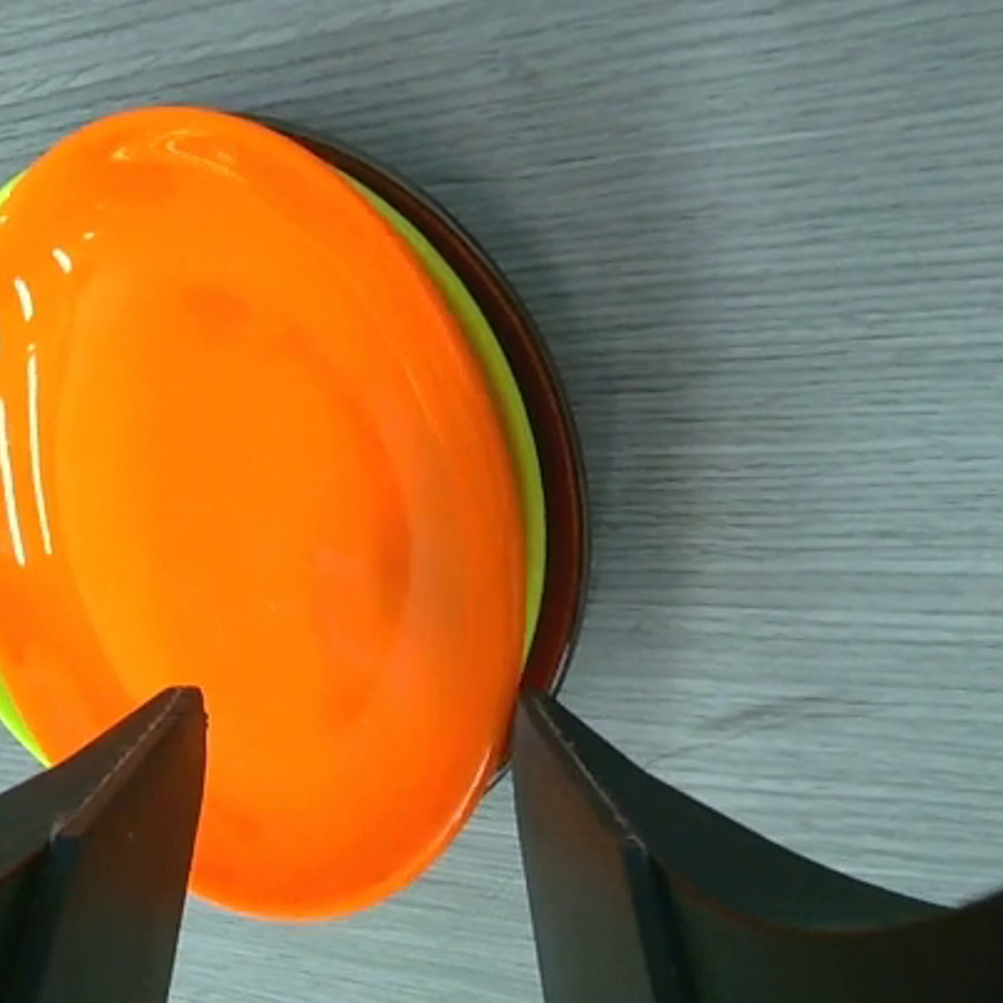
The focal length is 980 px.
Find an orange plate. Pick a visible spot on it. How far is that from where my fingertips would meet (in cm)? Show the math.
Where the fingertips would meet: at (352, 709), depth ≈ 14.9 cm
Orange plate: at (247, 472), depth ≈ 18.5 cm
Forward = object depth − fingertip depth = 18.5 − 14.9 = 3.6 cm
Right of the fingertips ≈ -2.1 cm
Down from the fingertips ≈ -4.1 cm
Straight-line distance = √(forward² + right² + down²) = √(3.6² + (-2.1)² + (-4.1)²) = 5.8 cm
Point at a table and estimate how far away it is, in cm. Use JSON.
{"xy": [865, 371], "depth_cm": 16.6}
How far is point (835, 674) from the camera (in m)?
0.18
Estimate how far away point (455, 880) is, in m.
0.23
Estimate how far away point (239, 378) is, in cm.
18.0
